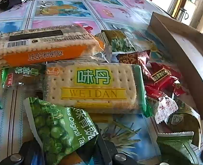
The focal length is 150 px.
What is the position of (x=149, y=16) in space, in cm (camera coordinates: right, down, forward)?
(17.0, -21.8, 45.4)

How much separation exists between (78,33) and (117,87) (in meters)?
0.075

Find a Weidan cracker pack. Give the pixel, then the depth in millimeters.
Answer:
(93, 89), 136 millimeters

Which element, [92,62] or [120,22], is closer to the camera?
[92,62]

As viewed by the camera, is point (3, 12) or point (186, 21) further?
point (186, 21)

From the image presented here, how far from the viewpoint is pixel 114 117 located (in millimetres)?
154

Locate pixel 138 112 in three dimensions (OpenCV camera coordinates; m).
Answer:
(0.037, 0.028, 0.142)

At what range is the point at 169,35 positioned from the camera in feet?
0.949

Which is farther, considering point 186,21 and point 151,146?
point 186,21

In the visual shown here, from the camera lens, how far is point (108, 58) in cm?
18.3

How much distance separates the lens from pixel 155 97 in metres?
0.151

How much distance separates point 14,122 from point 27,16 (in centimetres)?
24.3

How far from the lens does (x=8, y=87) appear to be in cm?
12.5

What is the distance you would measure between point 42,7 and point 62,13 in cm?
6.4

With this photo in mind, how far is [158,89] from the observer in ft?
0.591

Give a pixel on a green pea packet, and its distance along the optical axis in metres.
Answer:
[61, 130], 0.085 metres

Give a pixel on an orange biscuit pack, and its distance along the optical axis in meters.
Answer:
(42, 48), 0.129 meters

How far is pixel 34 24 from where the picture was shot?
24.7cm

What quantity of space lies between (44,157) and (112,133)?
0.250 ft

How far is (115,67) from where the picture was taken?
15.0 cm
